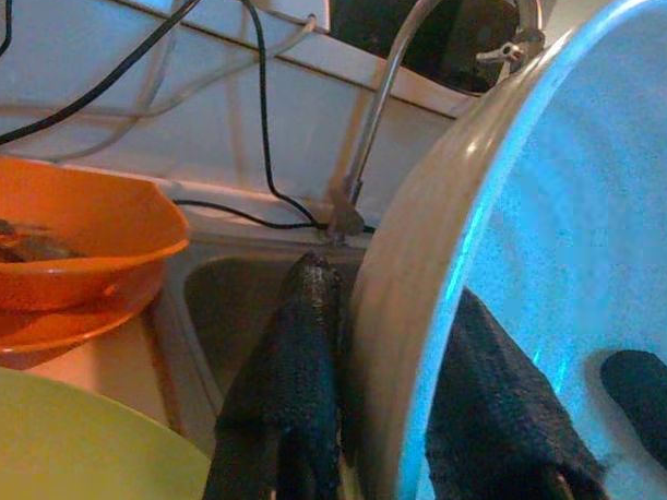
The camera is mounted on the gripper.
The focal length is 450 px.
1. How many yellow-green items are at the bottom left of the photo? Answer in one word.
One
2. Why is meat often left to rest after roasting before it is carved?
Resting helps the meat hold on to its juices when it is cut.
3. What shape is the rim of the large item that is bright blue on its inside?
Its rim is curved, like part of a circle.
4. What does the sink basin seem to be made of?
The sink basin seems to be made of metal.
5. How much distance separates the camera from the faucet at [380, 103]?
0.524 meters
